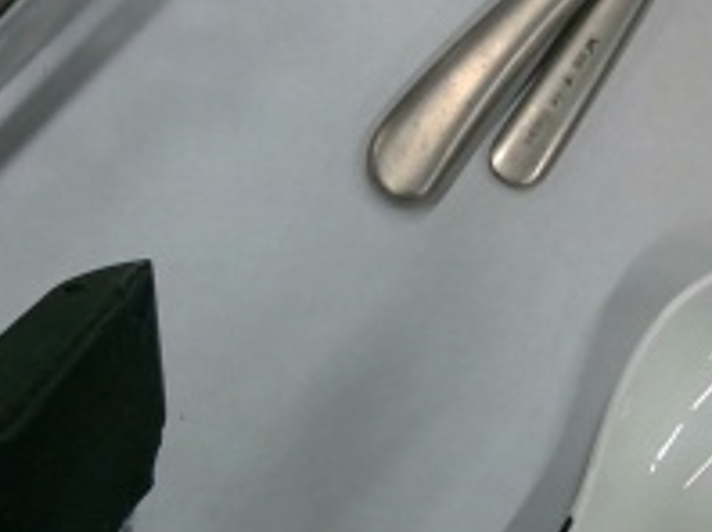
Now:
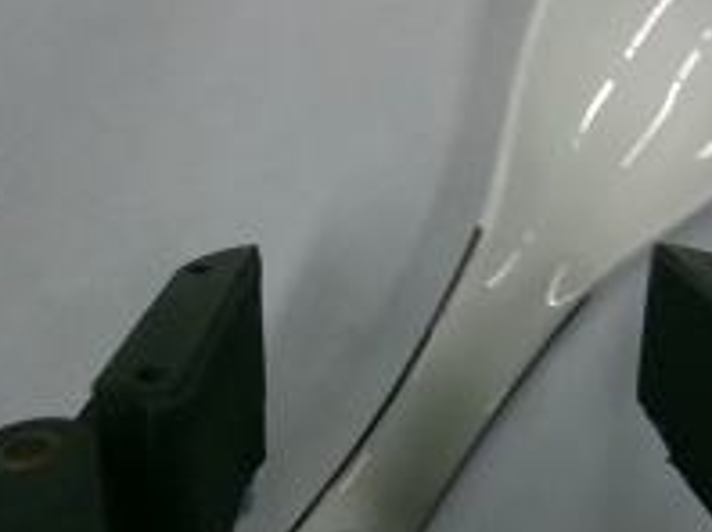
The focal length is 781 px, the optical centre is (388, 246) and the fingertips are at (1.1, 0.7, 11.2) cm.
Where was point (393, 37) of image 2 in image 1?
[519, 355]
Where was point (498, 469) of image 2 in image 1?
out of view
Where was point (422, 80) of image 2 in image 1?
[536, 392]
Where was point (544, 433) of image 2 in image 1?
out of view
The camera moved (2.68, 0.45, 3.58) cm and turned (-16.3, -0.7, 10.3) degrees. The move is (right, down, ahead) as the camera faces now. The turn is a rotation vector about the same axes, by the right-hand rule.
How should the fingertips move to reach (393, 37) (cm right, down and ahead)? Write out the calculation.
Match in image 1: (519, 355)
Lens distortion: small
Without the rotation = (519, 355) rotated by (16.3, 0.7, -10.3) degrees = (527, 106)
Parallax in x = 527 − 393 = 134 px
Pixels from centre = 527 − 388 = 139 px
Depth = (focal length × move right − pixels from centre × move ahead) ÷ parallax = (781 × 2.68 − 139 × 3.58) ÷ 134 = (2093.08 − 497.62) ÷ 134 = 1595.46 ÷ 134 = 11.9 cm
Right of the camera = (x − centre x) × depth ÷ focal length = (393 − 388) × 11.9 ÷ 781 = 0.1 cm
Down from the camera = (y − centre y) × depth ÷ focal length = (37 − 246) × 11.9 ÷ 781 = -3.2 cm
Offset = (right, down, depth) − fingertips = (0.1, -3.2, 11.9) − (1.1, 0.7, 11.2) = (-1.0, -3.9, 0.7) cm
Between the fingers? no
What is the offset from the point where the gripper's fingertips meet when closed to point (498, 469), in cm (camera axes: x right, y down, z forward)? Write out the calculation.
Match in image 1: out of view, so can't triangulate
Depth ≈ 12.2 cm
Right of the camera = (x − centre x) × depth ÷ focal length = (498 − 388) × 12.2 ÷ 781 = 1.7 cm
Down from the camera = (y − centre y) × depth ÷ focal length = (469 − 246) × 12.2 ÷ 781 = 3.5 cm
Offset = (right, down, depth) − fingertips = (1.7, 3.5, 12.2) − (1.1, 0.7, 11.2) = (0.6, 2.8, 1.0) cm
Between the fingers? no
